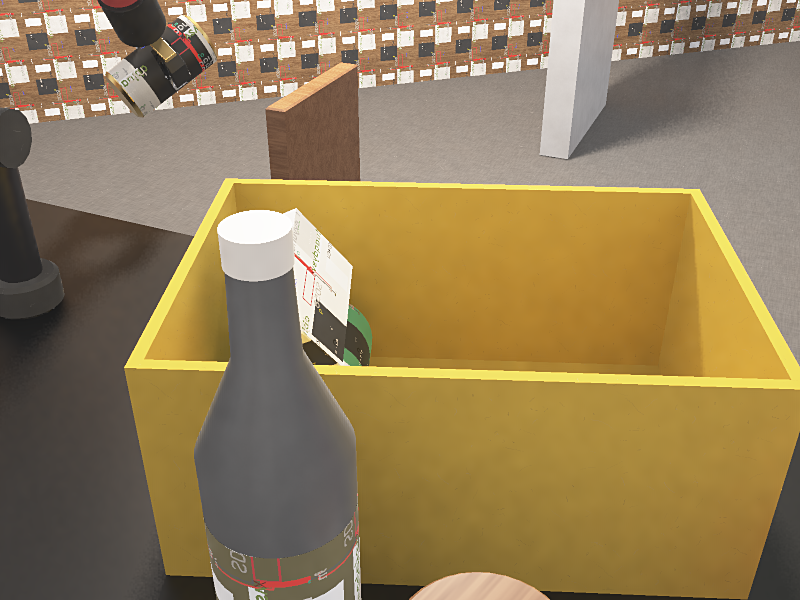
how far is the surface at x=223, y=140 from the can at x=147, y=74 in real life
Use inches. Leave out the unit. 74.9
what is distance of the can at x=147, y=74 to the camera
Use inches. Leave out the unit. 40.4
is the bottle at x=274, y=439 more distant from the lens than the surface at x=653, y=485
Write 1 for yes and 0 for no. 0
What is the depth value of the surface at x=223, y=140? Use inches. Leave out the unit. 113.8
